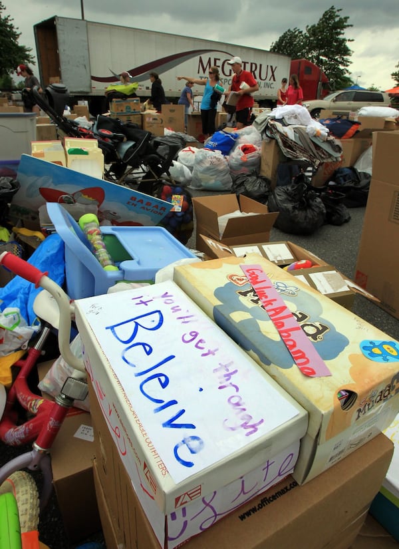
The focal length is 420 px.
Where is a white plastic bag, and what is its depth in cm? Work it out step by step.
Position in the image: (62, 374)
Opposite edges: (56, 396), (78, 334)
Span in pixels = sqrt((78 - 56)**2 + (396 - 334)**2) = 66 px
Physical span ~ 16.5 cm
Distance = focal length * physical span / span in pixels = 420 * 16.5 / 66 = 105.0 cm
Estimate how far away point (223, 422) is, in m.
0.595
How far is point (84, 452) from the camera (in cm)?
97.3
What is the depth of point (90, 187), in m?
1.511
